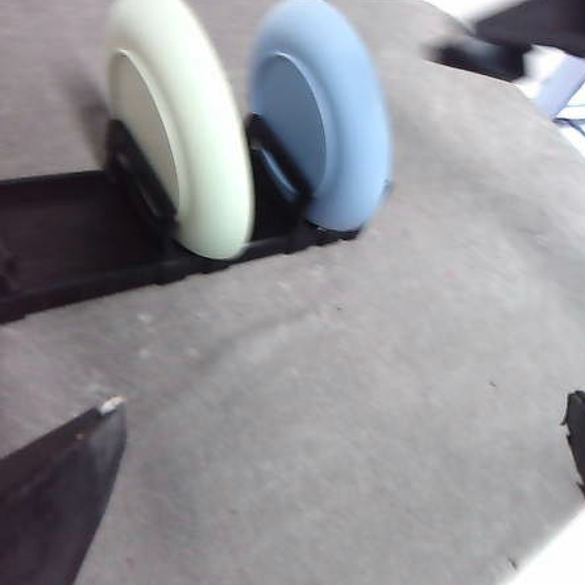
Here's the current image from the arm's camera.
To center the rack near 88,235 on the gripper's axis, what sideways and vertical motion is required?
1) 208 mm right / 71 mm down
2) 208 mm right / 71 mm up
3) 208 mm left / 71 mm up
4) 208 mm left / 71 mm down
4)
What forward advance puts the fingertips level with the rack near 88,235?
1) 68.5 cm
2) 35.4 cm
2)
